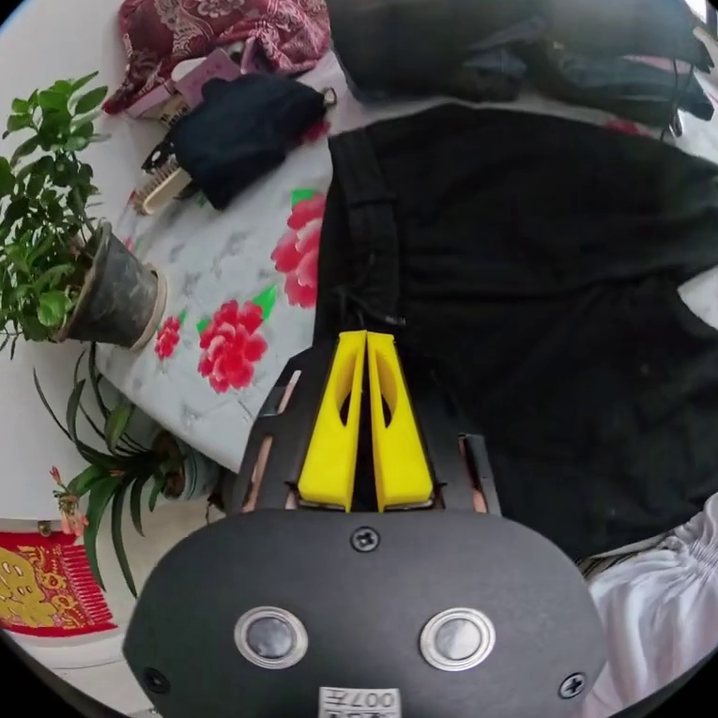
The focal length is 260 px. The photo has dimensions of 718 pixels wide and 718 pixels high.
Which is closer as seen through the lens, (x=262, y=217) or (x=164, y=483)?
(x=262, y=217)

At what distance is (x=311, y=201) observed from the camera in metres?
0.33

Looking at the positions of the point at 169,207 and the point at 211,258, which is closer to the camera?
the point at 211,258

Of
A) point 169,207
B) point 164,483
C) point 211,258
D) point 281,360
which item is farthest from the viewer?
point 164,483

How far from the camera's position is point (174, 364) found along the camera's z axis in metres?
0.37

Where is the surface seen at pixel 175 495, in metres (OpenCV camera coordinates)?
(-0.631, 0.480, 0.719)

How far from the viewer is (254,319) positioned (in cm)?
33.2

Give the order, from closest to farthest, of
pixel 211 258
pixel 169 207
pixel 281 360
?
pixel 281 360, pixel 211 258, pixel 169 207

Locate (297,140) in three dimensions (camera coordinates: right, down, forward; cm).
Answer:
(-11.9, -39.8, 37.5)

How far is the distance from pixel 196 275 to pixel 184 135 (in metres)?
0.34

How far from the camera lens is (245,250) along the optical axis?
1.184 ft

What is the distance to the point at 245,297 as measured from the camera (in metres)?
0.34

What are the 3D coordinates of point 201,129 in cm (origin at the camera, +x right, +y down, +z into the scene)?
(-33.0, -44.9, 34.8)

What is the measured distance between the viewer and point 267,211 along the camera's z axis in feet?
1.18

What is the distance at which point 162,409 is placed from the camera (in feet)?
1.21

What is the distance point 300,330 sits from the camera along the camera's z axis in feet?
1.00

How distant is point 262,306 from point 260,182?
248 mm

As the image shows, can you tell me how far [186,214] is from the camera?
0.45 meters

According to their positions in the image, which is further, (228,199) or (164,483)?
(164,483)

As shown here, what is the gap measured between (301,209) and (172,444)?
2.775 feet

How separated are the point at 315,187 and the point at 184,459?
833 mm

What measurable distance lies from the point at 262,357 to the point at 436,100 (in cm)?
49.8

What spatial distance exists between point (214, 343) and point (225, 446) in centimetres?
14.5
